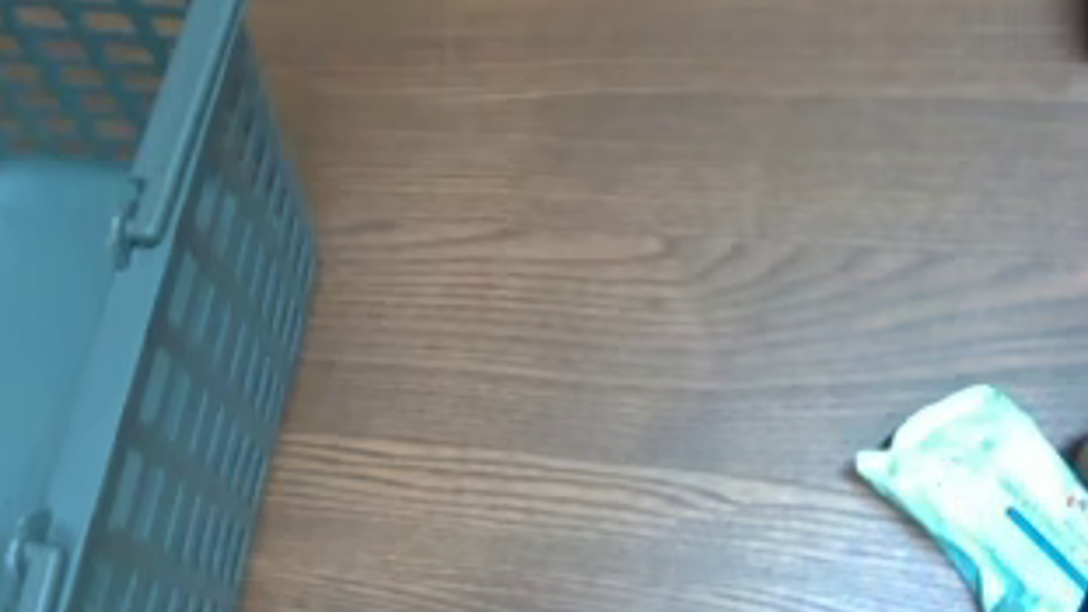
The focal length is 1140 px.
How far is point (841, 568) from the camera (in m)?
0.52
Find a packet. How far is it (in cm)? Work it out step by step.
Pixel: (967, 470)
Endpoints: (959, 573), (1074, 475)
Span in the image = √((1074 − 959)² + (573 − 475)²) = 151 px
Actual span ≈ 6.5 cm
Distance = focal length × actual span / span in the image = 1140 × 6.5 / 151 = 49.1 cm
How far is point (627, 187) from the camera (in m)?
0.62
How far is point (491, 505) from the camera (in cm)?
56.2
